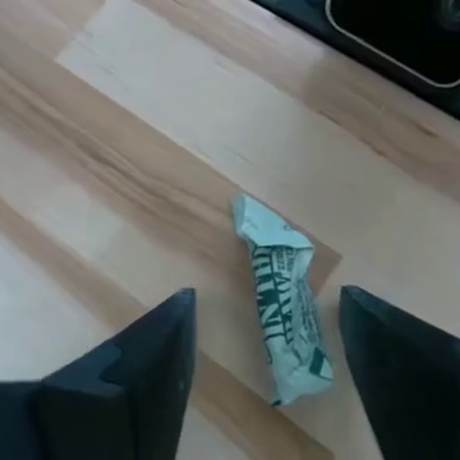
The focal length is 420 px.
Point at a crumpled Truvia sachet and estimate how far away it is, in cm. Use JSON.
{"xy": [284, 317], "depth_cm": 9.6}
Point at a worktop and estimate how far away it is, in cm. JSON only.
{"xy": [14, 192], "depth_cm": 12.4}
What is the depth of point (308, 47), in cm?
13.0
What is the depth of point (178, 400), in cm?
8.4
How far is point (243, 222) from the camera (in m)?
0.111
